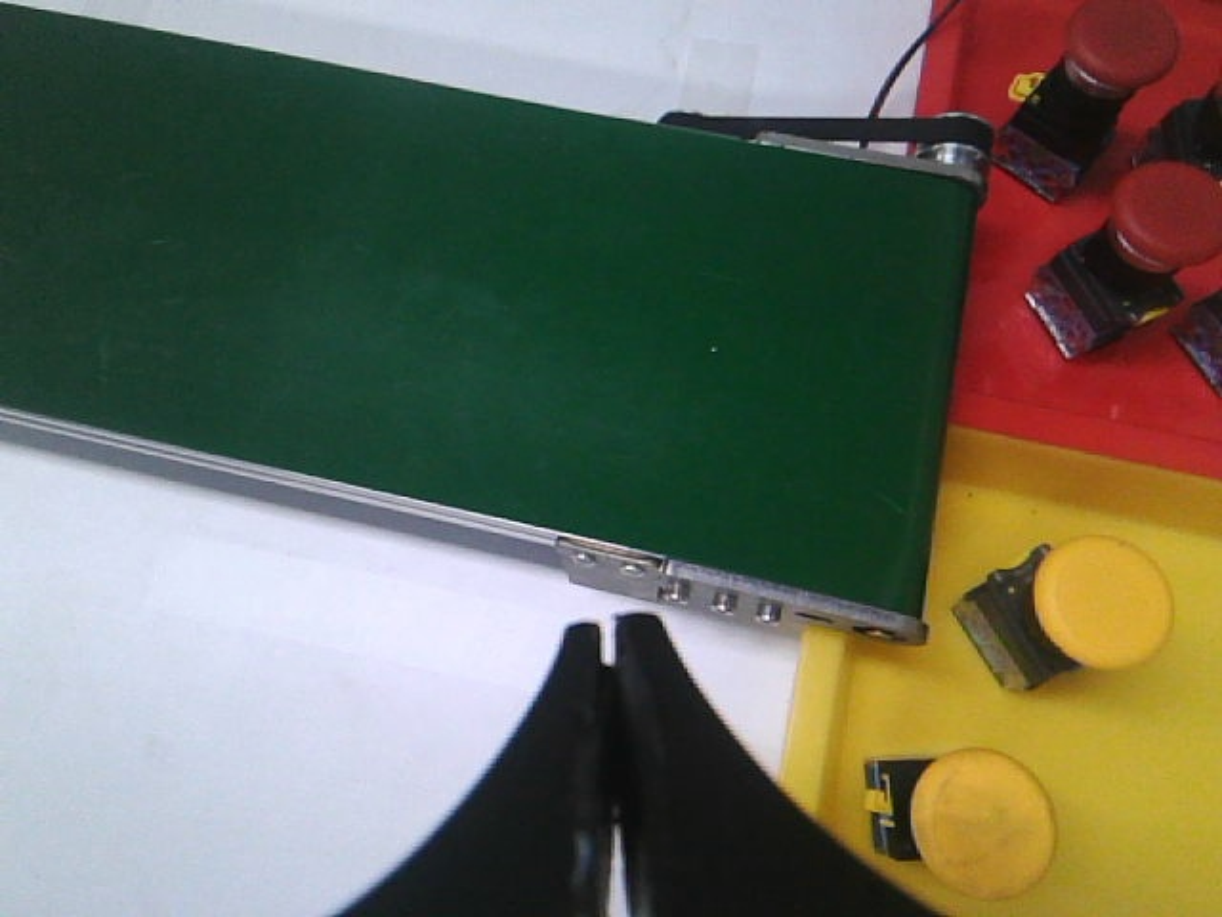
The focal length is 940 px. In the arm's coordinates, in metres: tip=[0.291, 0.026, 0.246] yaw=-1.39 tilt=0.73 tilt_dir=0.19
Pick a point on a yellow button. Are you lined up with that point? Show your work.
Yellow button: at (1100, 593)
Where the gripper would land if lowered vertically: (635, 758)
Gap right in the picture ≈ 0.134 m
Gap up in the picture ≈ 0.043 m
Picture right, in the arm's axes = (cos(yaw), sin(yaw)) = (cos(-1.39), sin(-1.39)) = (0.180, -0.984)
Picture up, in the arm's axes = (-sin(yaw), cos(yaw)) = (0.984, 0.180)
Move = gap right · picture right + gap up · picture up = 0.134 · (0.180, -0.984) + 0.043 · (0.984, 0.180) = (0.066, -0.124) m
Target = tip + move = (0.291, 0.026) + (0.066, -0.124) = (0.357, -0.098) m
Distance to move = √(0.066² + (-0.124)²) = 0.140 m
Lined up (within 0.02 m)? 0.140 ≥ 0.02, so no
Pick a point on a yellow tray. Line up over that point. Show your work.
Yellow tray: at (1121, 746)
Where the gripper would land if lowered vertically: (635, 758)
Gap right in the picture ≈ 0.168 m
Gap up in the picture ≈ 0.005 m
Picture right, in the arm's axes = (cos(yaw), sin(yaw)) = (cos(-1.39), sin(-1.39)) = (0.180, -0.984)
Picture up, in the arm's axes = (-sin(yaw), cos(yaw)) = (0.984, 0.180)
Move = gap right · picture right + gap up · picture up = 0.168 · (0.180, -0.984) + 0.005 · (0.984, 0.180) = (0.035, -0.164) m
Target = tip + move = (0.291, 0.026) + (0.035, -0.164) = (0.326, -0.138) m
Distance to move = √(0.035² + (-0.164)²) = 0.168 m
Lined up before the move (within 0.02 m)? 0.168 ≥ 0.02, so no
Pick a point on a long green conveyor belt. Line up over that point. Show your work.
Long green conveyor belt: at (608, 335)
Where the gripper would land if lowered vertically: (635, 758)
Gap right in the picture ≈ -0.006 m
Gap up in the picture ≈ 0.130 m
Picture right, in the arm's axes = (cos(yaw), sin(yaw)) = (cos(-1.39), sin(-1.39)) = (0.180, -0.984)
Picture up, in the arm's axes = (-sin(yaw), cos(yaw)) = (0.984, 0.180)
Move = gap right · picture right + gap up · picture up = -0.006 · (0.180, -0.984) + 0.130 · (0.984, 0.180) = (0.127, 0.029) m
Target = tip + move = (0.291, 0.026) + (0.127, 0.029) = (0.418, 0.055) m
Distance to move = √(0.127² + 0.029²) = 0.130 m
Lined up before the move (within 0.02 m)? 0.130 ≥ 0.02, so no
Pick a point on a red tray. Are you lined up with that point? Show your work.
Red tray: at (1131, 400)
Where the gripper would land if lowered vertically: (635, 758)
Gap right in the picture ≈ 0.192 m
Gap up in the picture ≈ 0.130 m
Picture right, in the arm's axes = (cos(yaw), sin(yaw)) = (cos(-1.39), sin(-1.39)) = (0.180, -0.984)
Picture up, in the arm's axes = (-sin(yaw), cos(yaw)) = (0.984, 0.180)
Move = gap right · picture right + gap up · picture up = 0.192 · (0.180, -0.984) + 0.130 · (0.984, 0.180) = (0.162, -0.166) m
Target = tip + move = (0.291, 0.026) + (0.162, -0.166) = (0.453, -0.140) m
Distance to move = √(0.162² + (-0.166)²) = 0.232 m
Lined up (within 0.02 m)? 0.232 ≥ 0.02, so no
